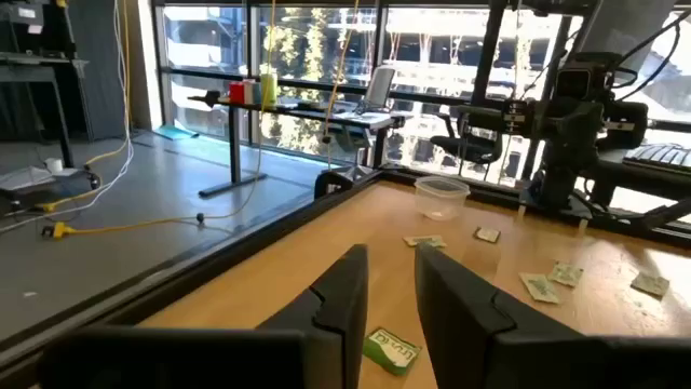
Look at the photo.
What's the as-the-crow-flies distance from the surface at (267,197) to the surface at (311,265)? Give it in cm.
approximately 252.8 centimetres
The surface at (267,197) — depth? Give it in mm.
approximately 2913 millimetres
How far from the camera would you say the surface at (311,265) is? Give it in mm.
approximately 466 millimetres
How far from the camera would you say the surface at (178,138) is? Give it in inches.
approximately 171.7 inches
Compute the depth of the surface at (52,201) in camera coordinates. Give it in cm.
approximately 242.3 centimetres
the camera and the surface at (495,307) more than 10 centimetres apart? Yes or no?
no
